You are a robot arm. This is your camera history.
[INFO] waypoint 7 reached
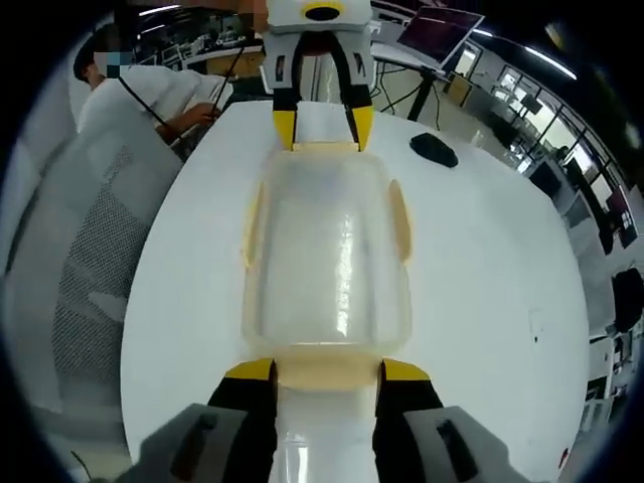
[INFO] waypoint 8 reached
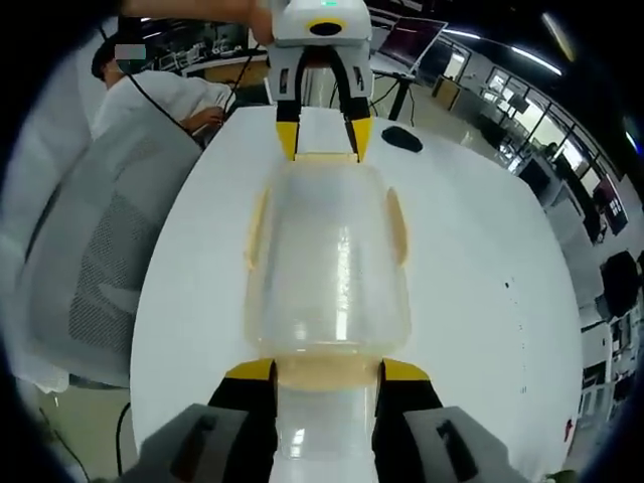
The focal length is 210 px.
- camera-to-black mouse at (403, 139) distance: 411 millimetres
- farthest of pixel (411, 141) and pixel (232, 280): pixel (411, 141)
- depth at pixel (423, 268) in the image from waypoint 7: 226 millimetres
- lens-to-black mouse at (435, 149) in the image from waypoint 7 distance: 315 millimetres
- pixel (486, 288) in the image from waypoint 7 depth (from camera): 226 millimetres
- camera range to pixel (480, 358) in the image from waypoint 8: 218 millimetres
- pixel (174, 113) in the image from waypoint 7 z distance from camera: 439 millimetres
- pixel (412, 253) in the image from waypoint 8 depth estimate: 284 millimetres
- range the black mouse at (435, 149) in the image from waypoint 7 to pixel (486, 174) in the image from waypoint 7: 178 millimetres
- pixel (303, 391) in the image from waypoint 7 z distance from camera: 158 millimetres
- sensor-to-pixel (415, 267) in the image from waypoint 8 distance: 274 millimetres
